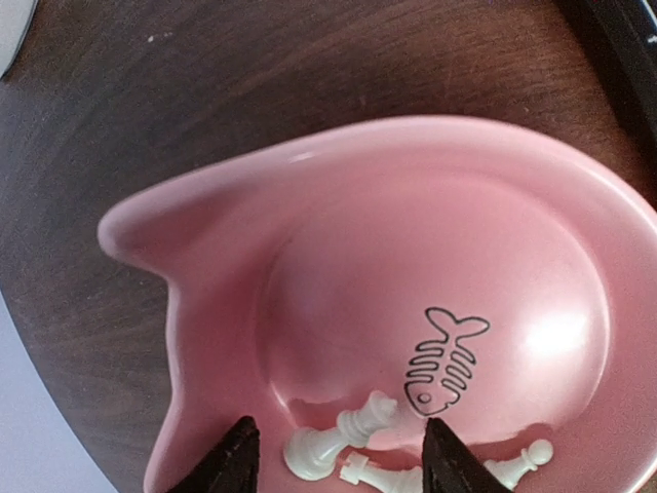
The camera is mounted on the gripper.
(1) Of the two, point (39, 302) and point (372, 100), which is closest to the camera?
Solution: Point (372, 100).
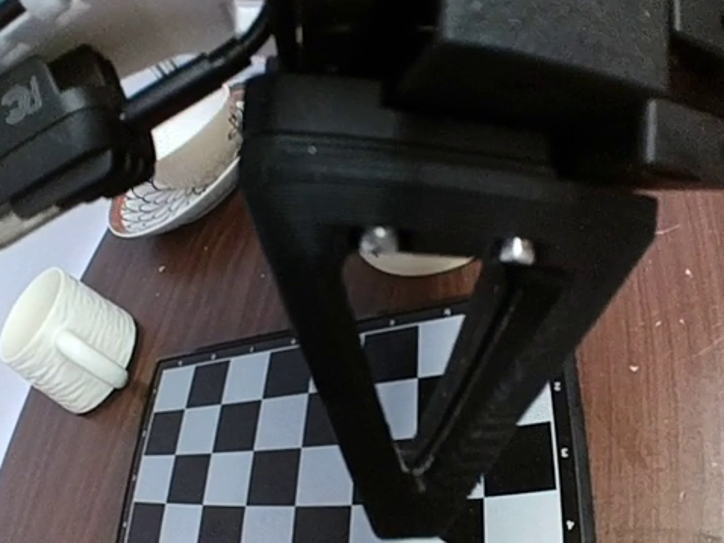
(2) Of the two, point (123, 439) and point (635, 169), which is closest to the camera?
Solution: Point (635, 169).
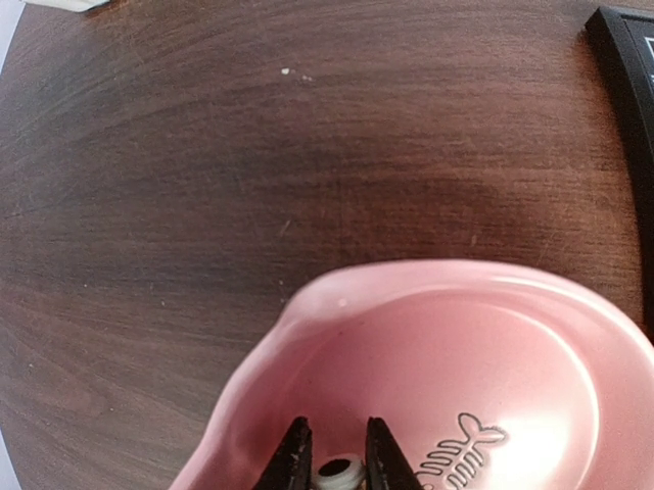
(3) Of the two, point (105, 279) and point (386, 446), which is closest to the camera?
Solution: Point (386, 446).
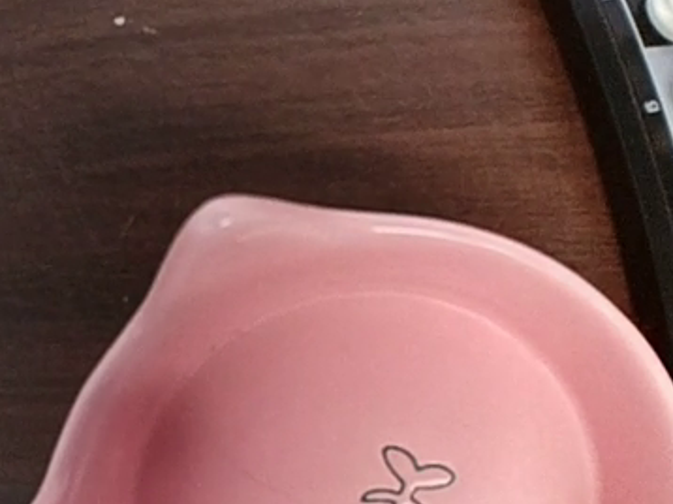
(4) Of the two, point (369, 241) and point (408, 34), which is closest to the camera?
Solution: Point (369, 241).
